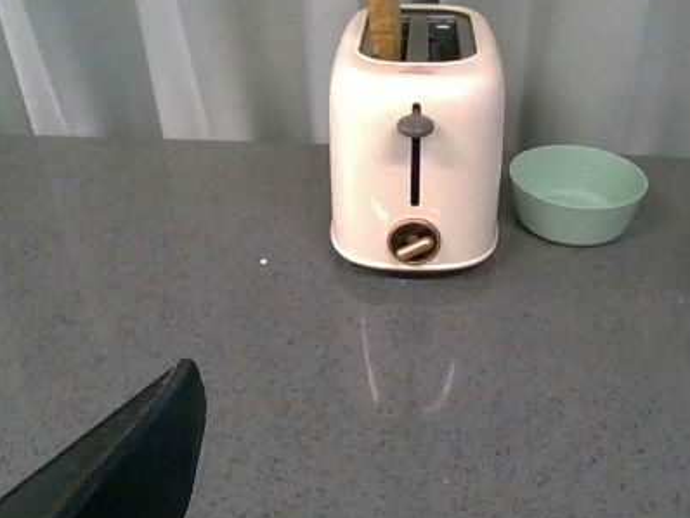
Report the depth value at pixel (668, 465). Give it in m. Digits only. 0.377
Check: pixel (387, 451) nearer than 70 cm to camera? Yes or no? yes
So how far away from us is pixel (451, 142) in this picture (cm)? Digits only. 46.4
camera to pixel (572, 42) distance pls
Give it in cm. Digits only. 66.9
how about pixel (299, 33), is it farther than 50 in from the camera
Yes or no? no
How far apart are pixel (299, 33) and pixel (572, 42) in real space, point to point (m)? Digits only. 0.278
